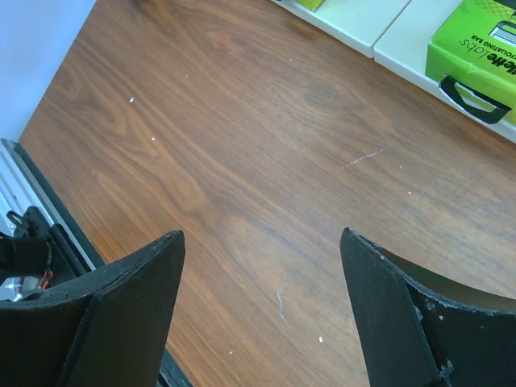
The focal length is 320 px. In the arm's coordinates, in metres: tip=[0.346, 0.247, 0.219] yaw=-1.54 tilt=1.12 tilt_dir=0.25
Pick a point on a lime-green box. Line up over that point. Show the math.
Lime-green box: at (472, 50)
Going straight down, the gripper lands at: (344, 250)
Gap right in the picture ~ 0.117 m
Gap up in the picture ~ 0.142 m
Picture right, in the arm's axes = (cos(yaw), sin(yaw)) = (cos(-1.54), sin(-1.54)) = (0.031, -1.000)
Picture up, in the arm's axes = (-sin(yaw), cos(yaw)) = (1.000, 0.031)
Move = gap right * picture right + gap up * picture up = 0.117 * (0.031, -1.000) + 0.142 * (1.000, 0.031) = (0.146, -0.113) m
New position = tip + move = (0.346, 0.247) + (0.146, -0.113) = (0.492, 0.134) m
Distance to move = sqrt(0.146**2 + (-0.113)**2) = 0.185 m
Already lined up (within 0.02 m)? 0.185 >= 0.02, so no
